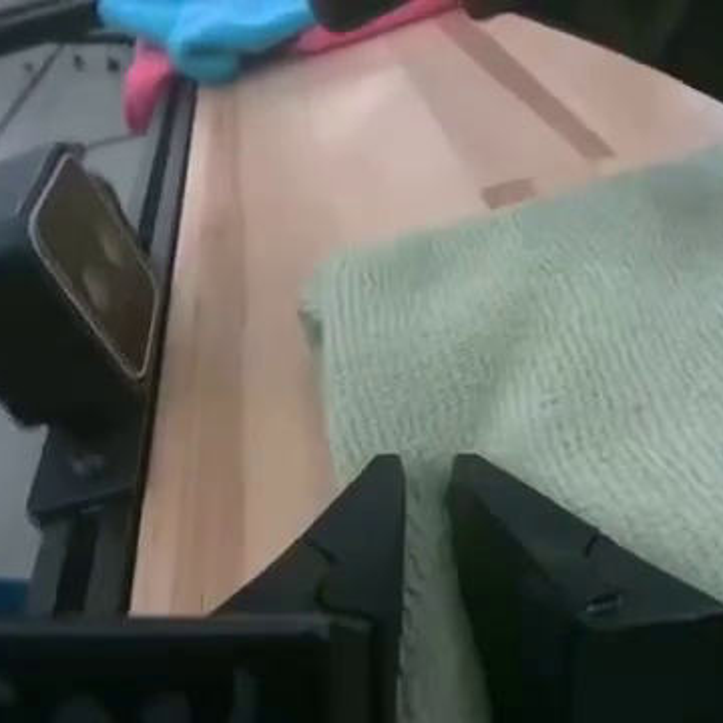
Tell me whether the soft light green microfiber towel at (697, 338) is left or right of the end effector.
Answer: right
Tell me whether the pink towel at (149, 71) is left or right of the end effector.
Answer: left
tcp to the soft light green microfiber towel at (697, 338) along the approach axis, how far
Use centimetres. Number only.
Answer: 2.8
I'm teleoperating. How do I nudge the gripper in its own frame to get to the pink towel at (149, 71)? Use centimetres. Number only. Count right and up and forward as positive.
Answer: [-12.5, 8.1, 27.6]
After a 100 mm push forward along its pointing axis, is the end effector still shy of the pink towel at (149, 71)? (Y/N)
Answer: Y
